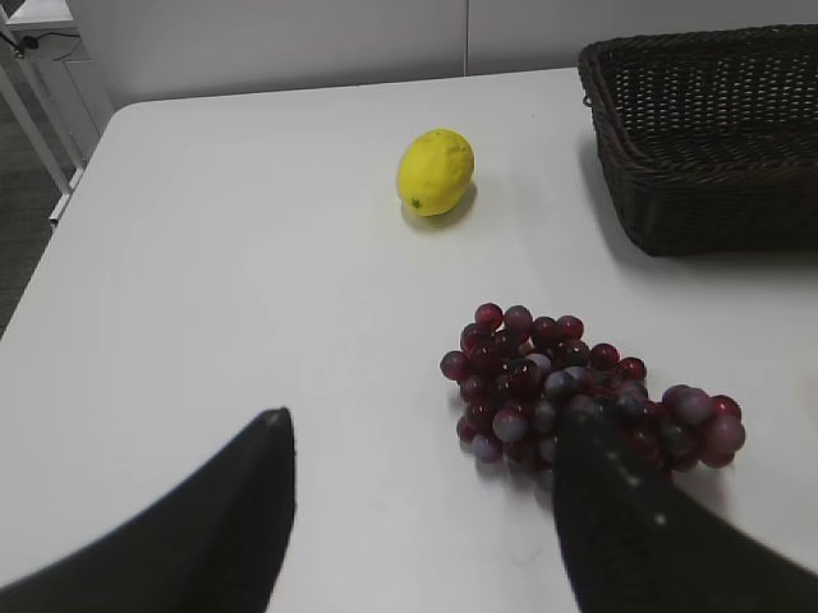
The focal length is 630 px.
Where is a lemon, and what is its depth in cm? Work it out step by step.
Pixel: (435, 173)
Edges: (436, 129), (436, 216)
Apparent span = 216 - 129 = 87 px
Actual span: about 6.9 cm
Distance from the camera = focal length * actual span / apparent span = 630 * 6.9 / 87 = 50.0 cm
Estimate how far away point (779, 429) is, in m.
0.364
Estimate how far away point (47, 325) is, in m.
0.471
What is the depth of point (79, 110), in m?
1.240
